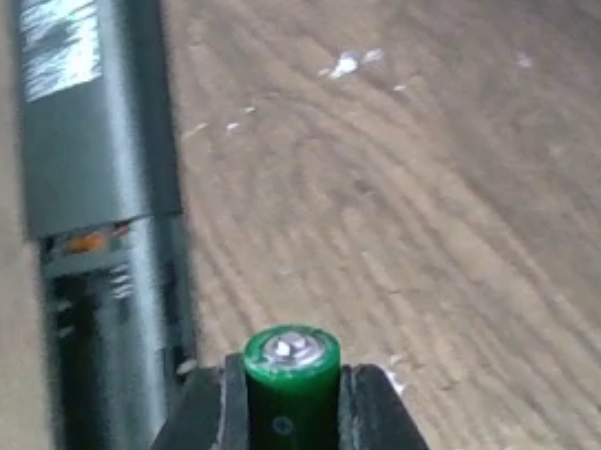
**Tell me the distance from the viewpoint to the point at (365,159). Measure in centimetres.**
About 39.5 centimetres from the camera.

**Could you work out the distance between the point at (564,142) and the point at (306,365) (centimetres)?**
30.6 centimetres

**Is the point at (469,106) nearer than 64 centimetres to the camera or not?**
yes

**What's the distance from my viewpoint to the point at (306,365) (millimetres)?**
Roughly 90 millimetres.

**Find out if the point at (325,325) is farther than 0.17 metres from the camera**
yes

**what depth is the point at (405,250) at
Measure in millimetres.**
369 millimetres from the camera.

